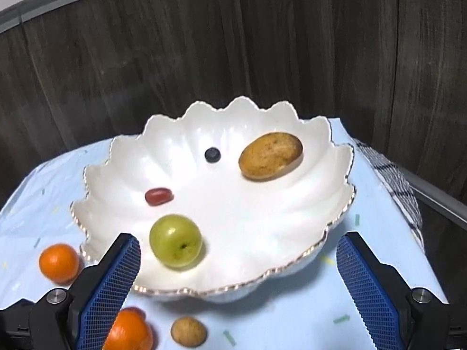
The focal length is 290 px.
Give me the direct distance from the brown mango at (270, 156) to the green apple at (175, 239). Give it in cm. ~14.4 centimetres
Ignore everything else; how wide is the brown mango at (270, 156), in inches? ~2.1 inches
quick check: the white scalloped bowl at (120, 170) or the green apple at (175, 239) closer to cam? The green apple
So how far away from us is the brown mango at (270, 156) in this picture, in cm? ~32.7 centimetres
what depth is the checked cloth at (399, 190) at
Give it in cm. ~30.5 centimetres
